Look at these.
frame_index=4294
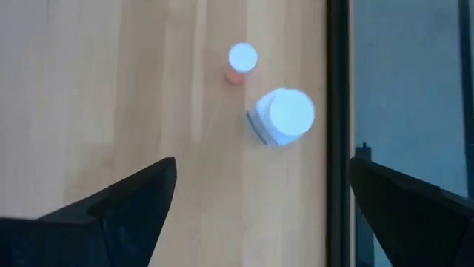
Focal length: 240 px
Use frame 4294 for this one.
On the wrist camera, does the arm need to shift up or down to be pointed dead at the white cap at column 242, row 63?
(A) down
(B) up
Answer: B
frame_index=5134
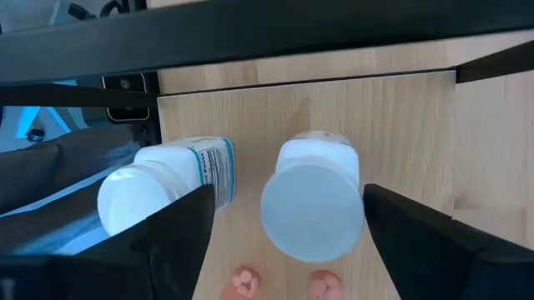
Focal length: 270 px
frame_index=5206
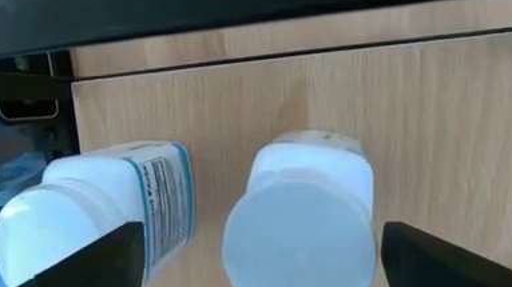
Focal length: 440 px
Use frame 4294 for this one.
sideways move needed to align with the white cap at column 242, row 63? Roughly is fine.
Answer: left: 6 millimetres
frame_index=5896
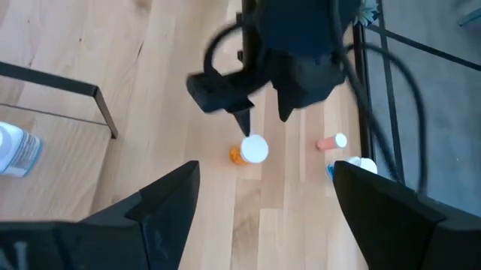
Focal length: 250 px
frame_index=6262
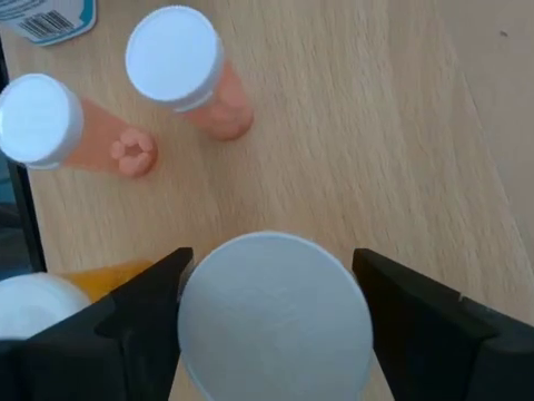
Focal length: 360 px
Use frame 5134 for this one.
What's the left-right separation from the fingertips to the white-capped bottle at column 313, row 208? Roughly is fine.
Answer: right: 7 millimetres
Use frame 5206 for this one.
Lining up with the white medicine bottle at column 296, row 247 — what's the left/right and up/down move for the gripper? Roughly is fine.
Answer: right: 7 millimetres; down: 2 millimetres
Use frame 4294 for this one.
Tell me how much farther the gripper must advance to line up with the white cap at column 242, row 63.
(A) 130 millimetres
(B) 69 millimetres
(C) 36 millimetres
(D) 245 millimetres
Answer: A
